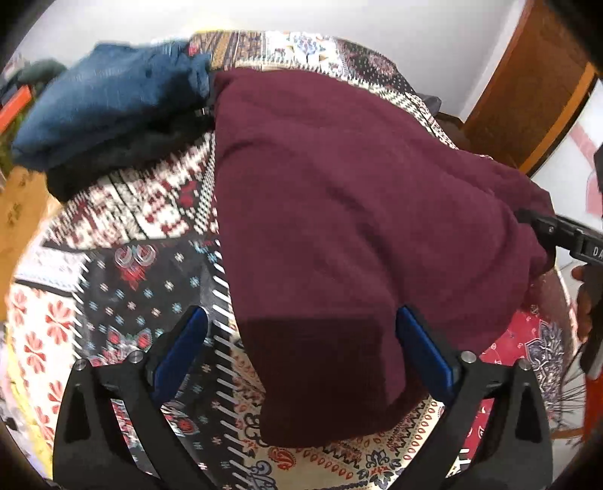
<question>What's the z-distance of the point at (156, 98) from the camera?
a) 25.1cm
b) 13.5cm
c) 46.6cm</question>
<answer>b</answer>
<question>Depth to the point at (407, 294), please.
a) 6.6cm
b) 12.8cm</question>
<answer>b</answer>
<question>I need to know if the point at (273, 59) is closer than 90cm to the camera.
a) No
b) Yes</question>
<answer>b</answer>
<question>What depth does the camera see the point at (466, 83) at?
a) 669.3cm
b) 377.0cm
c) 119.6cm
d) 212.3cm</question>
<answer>c</answer>
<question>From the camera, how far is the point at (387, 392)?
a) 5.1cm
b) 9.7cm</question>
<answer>b</answer>
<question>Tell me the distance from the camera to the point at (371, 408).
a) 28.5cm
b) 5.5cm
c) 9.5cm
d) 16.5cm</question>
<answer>c</answer>
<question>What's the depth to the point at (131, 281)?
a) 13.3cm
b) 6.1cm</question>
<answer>a</answer>
